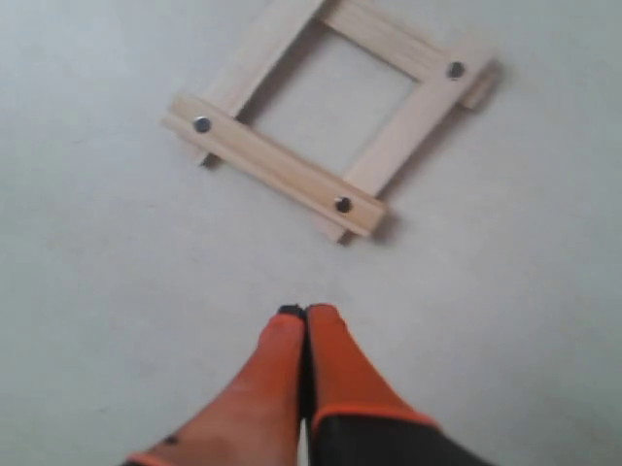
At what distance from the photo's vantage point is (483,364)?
9.37 inches

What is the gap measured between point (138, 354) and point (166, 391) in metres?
0.024

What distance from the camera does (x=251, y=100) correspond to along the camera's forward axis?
22.4 cm

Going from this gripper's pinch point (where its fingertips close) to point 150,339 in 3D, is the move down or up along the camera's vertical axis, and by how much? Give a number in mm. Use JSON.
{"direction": "down", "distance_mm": 32}

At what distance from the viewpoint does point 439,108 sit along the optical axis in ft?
0.707

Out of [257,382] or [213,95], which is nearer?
[257,382]

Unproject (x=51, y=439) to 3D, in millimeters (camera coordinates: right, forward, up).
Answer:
(-133, 249, -117)

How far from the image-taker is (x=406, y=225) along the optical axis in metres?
0.234

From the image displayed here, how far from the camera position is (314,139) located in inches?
9.05

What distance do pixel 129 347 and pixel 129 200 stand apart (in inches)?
2.93

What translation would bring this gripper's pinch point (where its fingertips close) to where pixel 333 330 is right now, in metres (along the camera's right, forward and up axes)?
(0.006, -0.019, 0.007)

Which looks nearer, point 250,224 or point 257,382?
point 257,382

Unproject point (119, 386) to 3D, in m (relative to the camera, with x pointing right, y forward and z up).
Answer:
(-0.097, 0.246, -0.088)

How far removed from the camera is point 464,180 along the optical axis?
9.10 inches

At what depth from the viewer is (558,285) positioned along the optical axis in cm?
23.3

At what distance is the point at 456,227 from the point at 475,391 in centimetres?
8.2

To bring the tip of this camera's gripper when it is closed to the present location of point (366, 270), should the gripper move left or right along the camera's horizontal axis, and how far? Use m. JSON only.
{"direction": "right", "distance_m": 0.029}

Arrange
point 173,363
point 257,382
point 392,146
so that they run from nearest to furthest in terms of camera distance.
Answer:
point 257,382 < point 392,146 < point 173,363

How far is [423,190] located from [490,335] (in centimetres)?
7.9

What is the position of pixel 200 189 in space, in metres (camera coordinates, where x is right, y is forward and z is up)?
(-0.053, 0.234, 0.011)

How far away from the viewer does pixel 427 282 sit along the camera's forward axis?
23.6cm

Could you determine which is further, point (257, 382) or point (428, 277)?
point (428, 277)

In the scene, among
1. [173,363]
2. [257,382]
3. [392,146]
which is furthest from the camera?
[173,363]

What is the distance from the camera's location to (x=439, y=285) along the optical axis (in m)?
0.236

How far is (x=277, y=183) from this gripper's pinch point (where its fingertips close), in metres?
0.111

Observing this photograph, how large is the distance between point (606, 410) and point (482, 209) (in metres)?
0.117

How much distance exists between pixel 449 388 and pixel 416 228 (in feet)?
0.269
